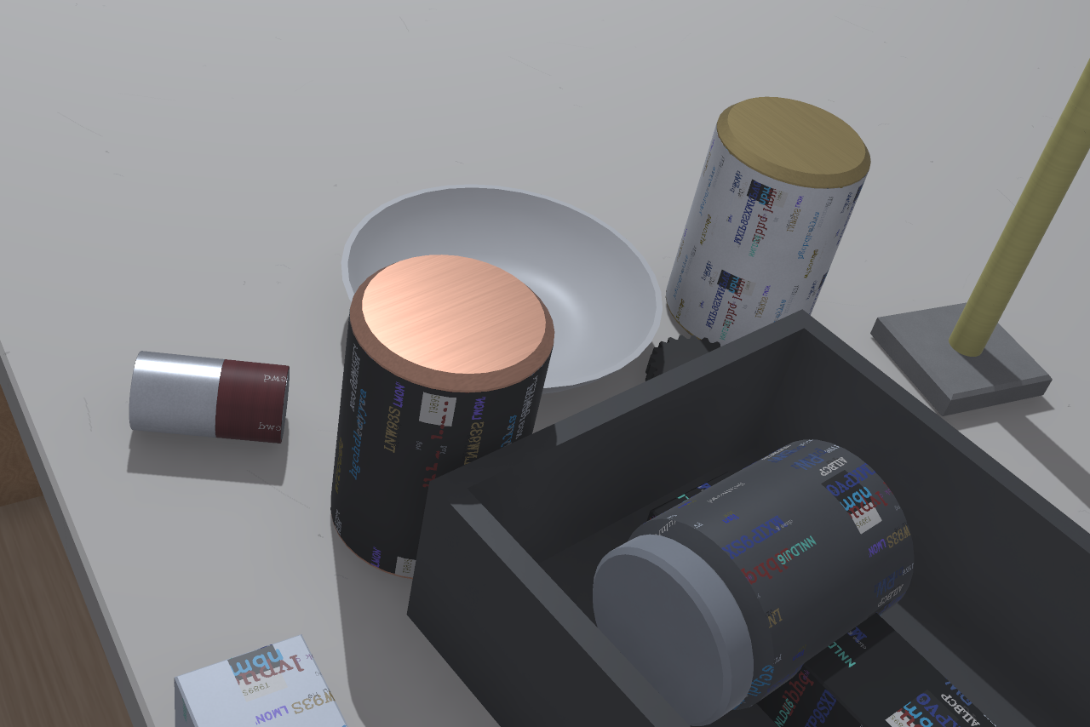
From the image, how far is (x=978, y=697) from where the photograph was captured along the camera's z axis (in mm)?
511

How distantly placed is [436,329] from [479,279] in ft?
0.115

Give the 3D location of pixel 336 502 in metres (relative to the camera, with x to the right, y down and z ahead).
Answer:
(-0.082, 0.055, 0.508)

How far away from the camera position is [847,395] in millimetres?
545

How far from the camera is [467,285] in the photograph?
0.476 m

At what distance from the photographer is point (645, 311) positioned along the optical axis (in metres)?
0.621

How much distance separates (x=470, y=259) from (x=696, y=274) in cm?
17.7

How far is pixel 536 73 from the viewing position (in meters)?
0.830

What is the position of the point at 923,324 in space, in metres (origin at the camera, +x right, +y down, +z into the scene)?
(0.196, -0.020, 0.673)

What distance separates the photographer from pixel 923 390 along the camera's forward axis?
2.132 feet

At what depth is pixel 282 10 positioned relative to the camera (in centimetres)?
83.3

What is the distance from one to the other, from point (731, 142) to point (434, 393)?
22.4 centimetres

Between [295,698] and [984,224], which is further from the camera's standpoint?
[984,224]

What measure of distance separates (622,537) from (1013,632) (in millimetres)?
161

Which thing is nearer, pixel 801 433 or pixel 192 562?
pixel 192 562

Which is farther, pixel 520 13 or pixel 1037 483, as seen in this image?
pixel 520 13

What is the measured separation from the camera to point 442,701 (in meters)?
0.471
